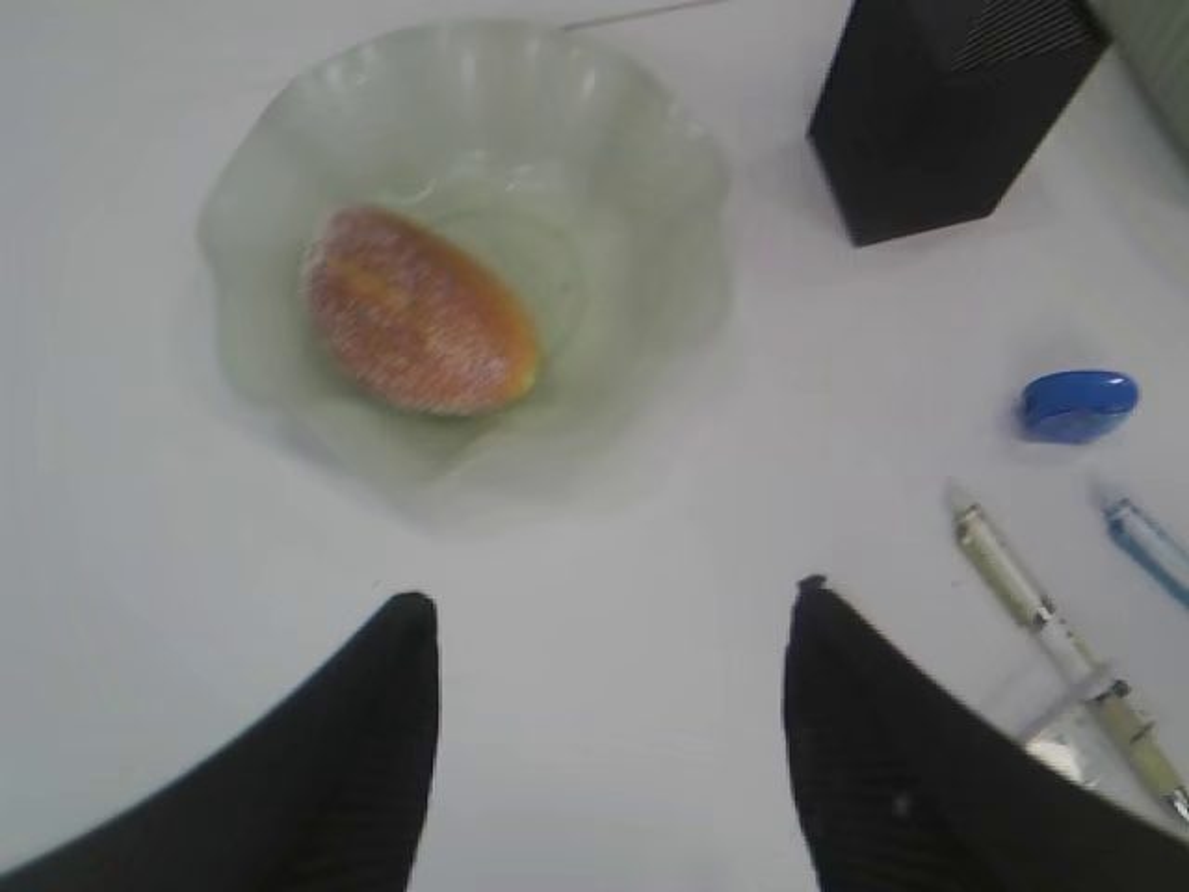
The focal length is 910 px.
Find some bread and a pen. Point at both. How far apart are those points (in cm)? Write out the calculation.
Bread: at (411, 314), depth ≈ 35.2 cm
Pen: at (985, 547), depth ≈ 36.6 cm
Difference across the image ≈ 24.3 cm
Depth difference = 36.6 − 35.2 = 1.4 cm
Distance = √(difference across the image² + depth difference²) = √(24.3² + 1.4²) = 24.3 cm
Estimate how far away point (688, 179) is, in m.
0.39
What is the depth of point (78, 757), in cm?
33.9
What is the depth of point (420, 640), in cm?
10.5
